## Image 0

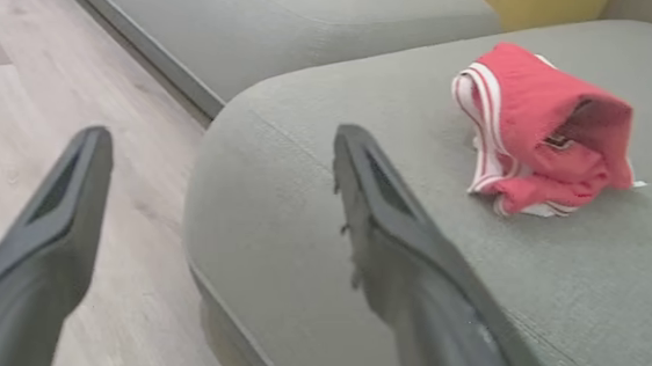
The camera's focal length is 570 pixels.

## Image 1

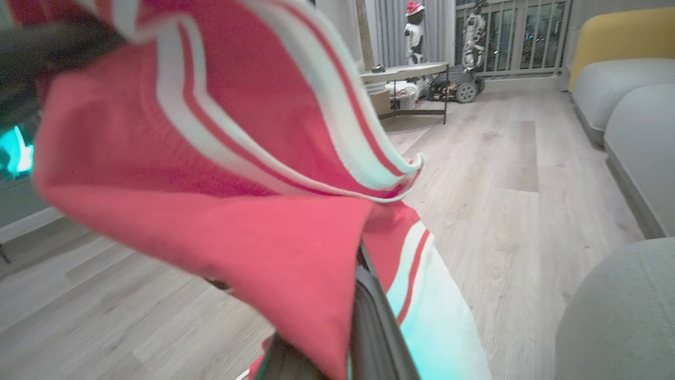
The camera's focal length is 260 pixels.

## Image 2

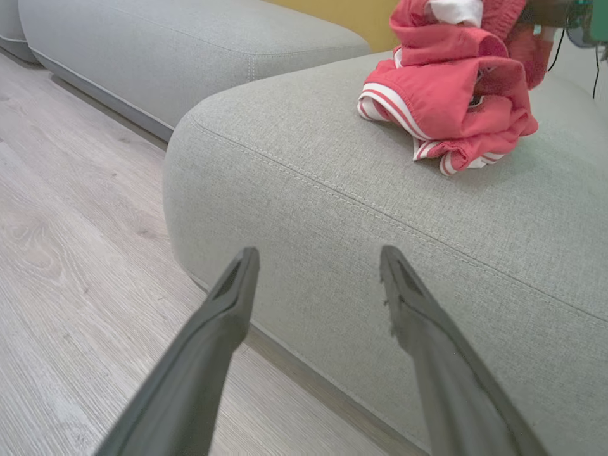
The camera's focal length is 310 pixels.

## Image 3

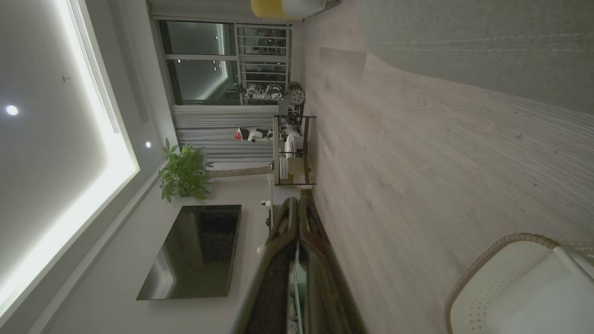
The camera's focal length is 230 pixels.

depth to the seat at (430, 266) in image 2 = 244 mm.
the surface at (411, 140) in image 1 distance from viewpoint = 1979 mm.
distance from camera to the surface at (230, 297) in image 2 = 91 mm.
